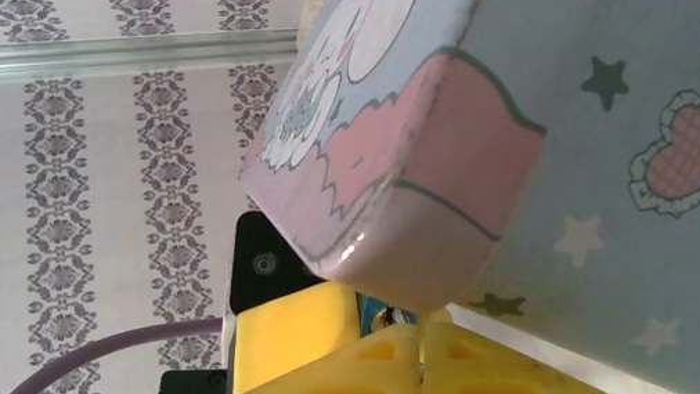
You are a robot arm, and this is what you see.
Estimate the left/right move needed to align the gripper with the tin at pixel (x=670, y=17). 32 millimeters right
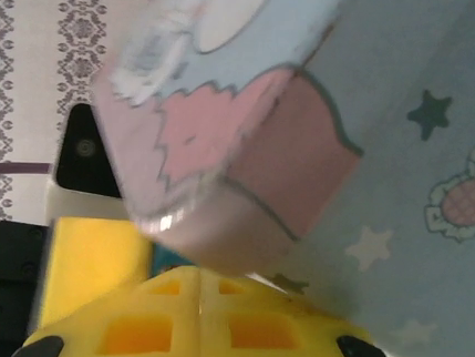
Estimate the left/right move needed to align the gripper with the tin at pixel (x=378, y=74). 23 millimeters right
